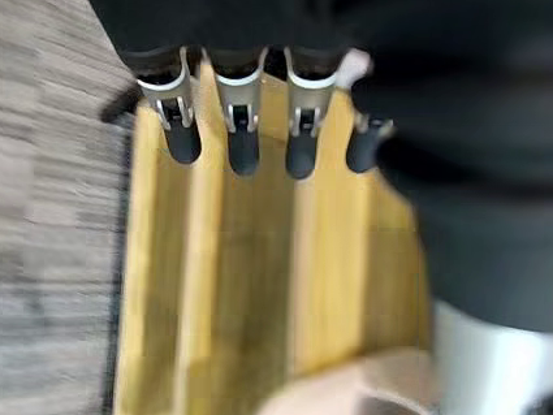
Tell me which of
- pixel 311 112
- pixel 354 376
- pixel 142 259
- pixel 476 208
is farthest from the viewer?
pixel 142 259

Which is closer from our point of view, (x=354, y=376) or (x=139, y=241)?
(x=354, y=376)

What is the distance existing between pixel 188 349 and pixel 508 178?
0.412 metres

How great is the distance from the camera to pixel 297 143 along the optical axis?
0.513 feet

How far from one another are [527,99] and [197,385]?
16.89 inches

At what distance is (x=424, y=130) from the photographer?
2.31 inches

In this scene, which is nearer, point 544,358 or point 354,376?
point 544,358

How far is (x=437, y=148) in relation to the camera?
60mm

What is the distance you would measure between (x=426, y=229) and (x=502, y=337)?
0.083 ft

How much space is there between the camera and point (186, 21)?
0.254 ft

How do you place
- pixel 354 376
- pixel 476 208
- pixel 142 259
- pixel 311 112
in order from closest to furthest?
1. pixel 476 208
2. pixel 311 112
3. pixel 354 376
4. pixel 142 259

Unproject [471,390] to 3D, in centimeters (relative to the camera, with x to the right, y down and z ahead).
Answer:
(4.2, 3.9, 8.2)

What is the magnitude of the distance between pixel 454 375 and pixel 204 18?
0.285 ft

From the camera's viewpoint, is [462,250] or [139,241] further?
[139,241]

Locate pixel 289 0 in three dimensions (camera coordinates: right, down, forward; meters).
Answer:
(0.002, -0.031, 0.064)

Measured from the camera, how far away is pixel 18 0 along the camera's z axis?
61.5 centimetres

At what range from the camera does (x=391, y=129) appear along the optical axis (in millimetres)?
70

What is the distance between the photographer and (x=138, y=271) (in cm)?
57.5

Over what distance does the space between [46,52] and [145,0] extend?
2.159ft

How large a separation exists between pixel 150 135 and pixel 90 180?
12.8 cm

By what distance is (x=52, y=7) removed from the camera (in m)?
0.640

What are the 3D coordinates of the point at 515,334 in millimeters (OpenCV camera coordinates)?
(44, 23, 70)

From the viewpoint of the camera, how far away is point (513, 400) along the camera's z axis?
0.254 feet
